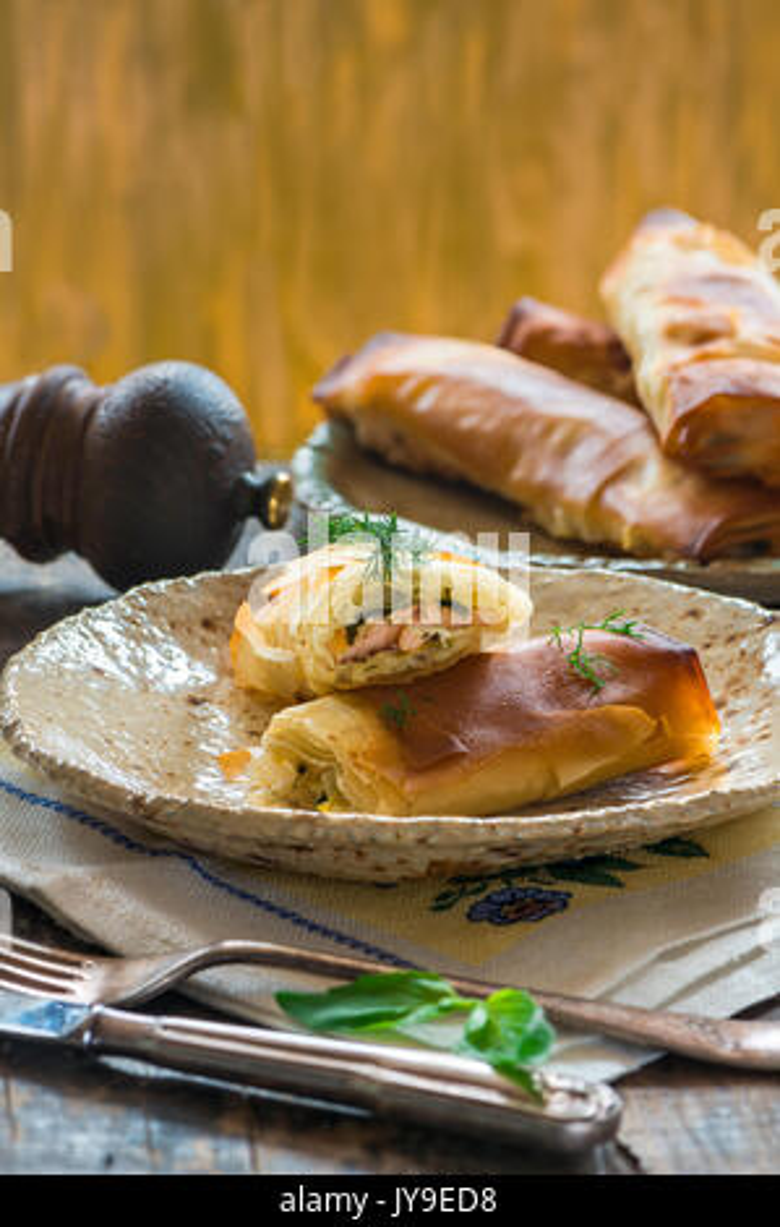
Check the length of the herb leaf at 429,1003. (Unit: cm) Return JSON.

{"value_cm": 5.5}

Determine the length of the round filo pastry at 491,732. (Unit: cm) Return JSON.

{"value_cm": 10.7}

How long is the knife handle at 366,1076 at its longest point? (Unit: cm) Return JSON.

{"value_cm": 10.1}

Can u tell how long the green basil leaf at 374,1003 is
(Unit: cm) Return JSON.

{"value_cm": 3.7}

